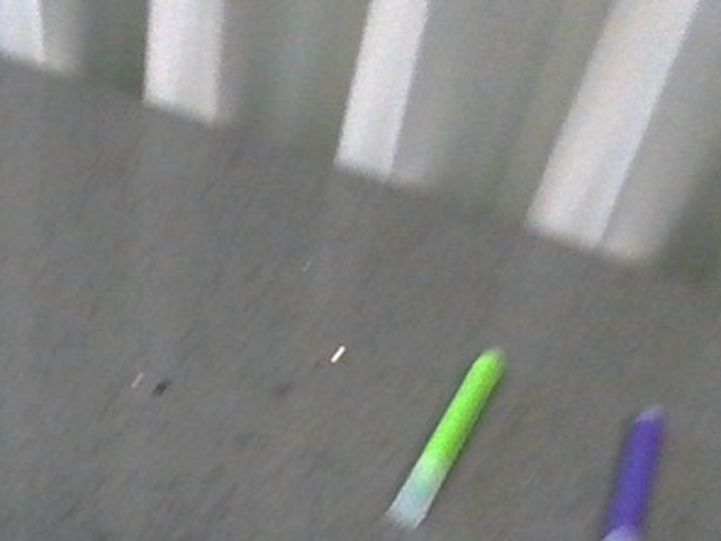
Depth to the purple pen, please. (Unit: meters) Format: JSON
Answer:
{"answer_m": 0.490}
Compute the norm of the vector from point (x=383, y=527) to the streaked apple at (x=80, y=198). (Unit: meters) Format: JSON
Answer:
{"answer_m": null}
